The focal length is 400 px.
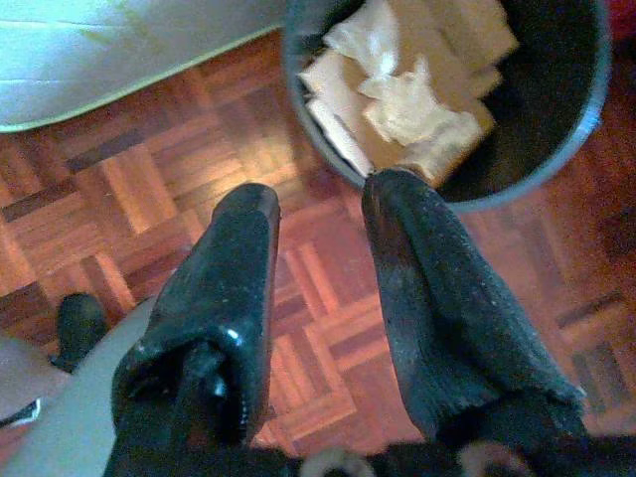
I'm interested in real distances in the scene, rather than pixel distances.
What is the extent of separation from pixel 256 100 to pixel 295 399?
49.1cm

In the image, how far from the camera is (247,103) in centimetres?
61.8

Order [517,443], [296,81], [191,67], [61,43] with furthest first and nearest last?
[191,67]
[61,43]
[296,81]
[517,443]

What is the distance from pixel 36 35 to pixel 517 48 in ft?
1.654

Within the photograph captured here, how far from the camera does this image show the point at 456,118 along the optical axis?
472 millimetres

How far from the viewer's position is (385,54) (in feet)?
1.530

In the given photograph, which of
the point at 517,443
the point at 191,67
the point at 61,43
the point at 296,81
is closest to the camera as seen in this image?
the point at 517,443

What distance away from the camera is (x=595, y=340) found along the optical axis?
680 mm

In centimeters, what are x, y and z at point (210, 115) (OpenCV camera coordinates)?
(-16.5, -18.4, 61.9)

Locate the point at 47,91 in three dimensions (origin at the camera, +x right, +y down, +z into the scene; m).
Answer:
(-0.350, -0.186, 0.520)

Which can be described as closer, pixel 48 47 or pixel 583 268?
pixel 48 47

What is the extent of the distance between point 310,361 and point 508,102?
0.478 m

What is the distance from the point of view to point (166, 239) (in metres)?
0.637

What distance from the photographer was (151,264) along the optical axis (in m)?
0.640

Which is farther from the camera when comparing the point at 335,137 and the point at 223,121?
the point at 223,121

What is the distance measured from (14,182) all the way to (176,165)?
0.816ft

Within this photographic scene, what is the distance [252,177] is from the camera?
632mm

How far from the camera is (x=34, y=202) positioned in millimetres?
623

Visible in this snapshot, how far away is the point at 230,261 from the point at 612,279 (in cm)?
78.9

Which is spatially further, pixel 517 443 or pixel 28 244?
pixel 28 244

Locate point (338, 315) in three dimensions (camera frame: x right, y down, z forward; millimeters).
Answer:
(34, 132, 664)

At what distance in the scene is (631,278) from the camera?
0.666m

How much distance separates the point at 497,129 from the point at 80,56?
498mm
